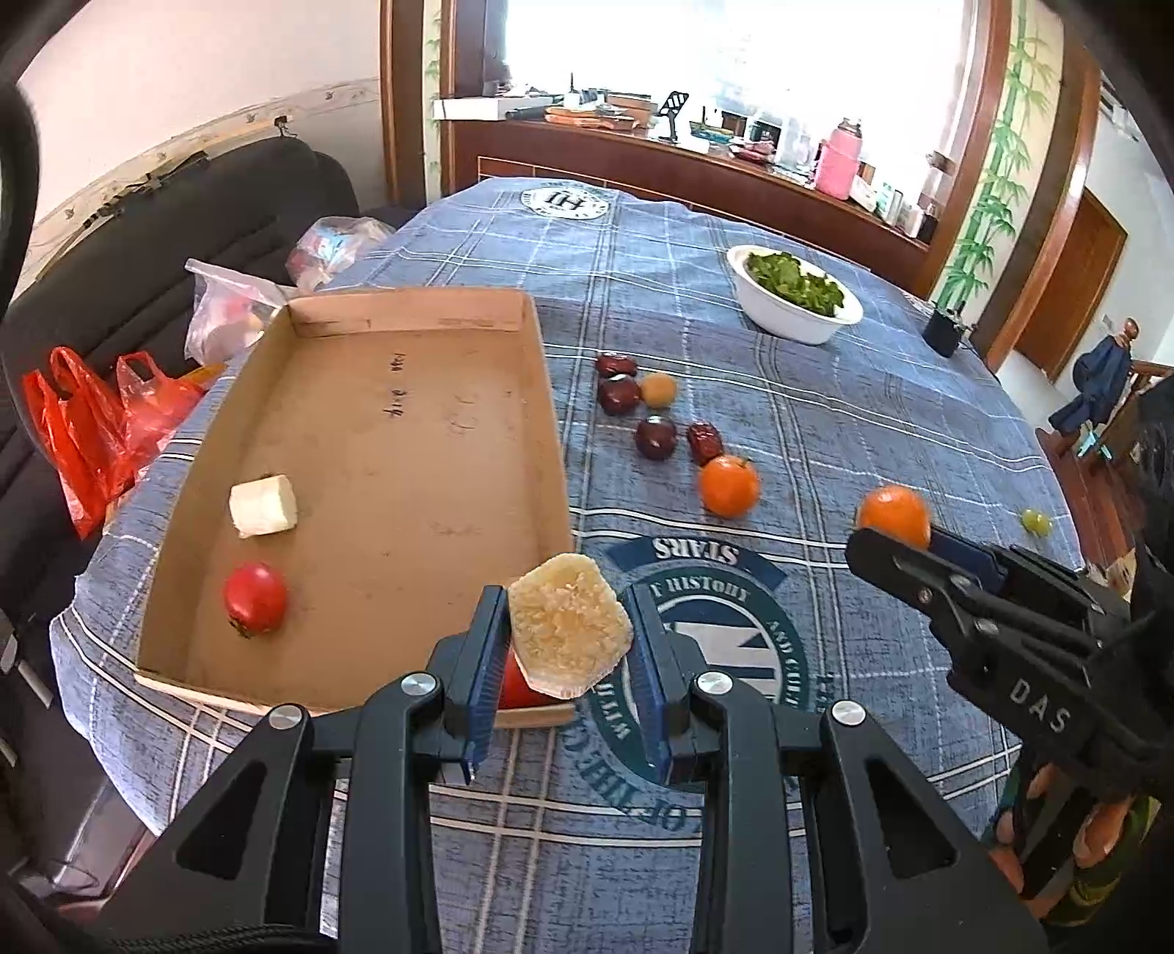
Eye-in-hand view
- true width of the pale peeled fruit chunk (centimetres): 2.7
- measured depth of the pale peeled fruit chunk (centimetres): 9.9
